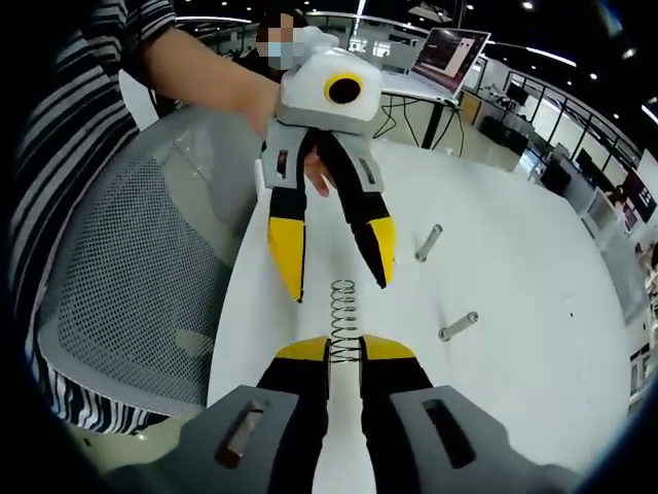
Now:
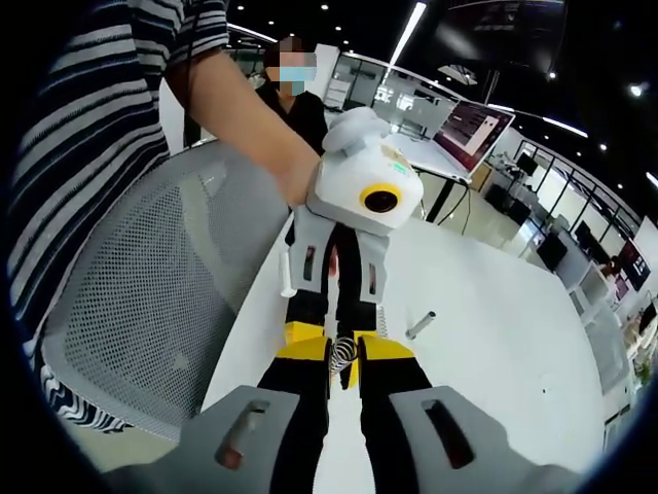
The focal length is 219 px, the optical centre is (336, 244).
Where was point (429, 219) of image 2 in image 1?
[423, 147]
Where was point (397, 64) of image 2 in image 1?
[365, 13]
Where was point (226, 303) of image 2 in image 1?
[220, 260]
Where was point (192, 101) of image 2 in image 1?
[153, 78]
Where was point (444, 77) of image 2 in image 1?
[417, 18]
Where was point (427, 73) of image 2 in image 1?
[398, 17]
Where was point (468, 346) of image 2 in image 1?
[485, 266]
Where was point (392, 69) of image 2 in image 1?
[361, 19]
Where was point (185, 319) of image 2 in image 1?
[181, 284]
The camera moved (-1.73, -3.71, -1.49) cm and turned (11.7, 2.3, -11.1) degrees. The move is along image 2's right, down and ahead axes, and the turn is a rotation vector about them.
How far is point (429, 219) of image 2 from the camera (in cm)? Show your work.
In image 1: (423, 147)
Lens distortion: too large to triangulate
Depth by eye ≈ 82.7 cm
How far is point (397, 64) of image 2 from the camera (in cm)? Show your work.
In image 1: (365, 13)
Lens distortion: too large to triangulate
Depth by eye ≈ 374.4 cm
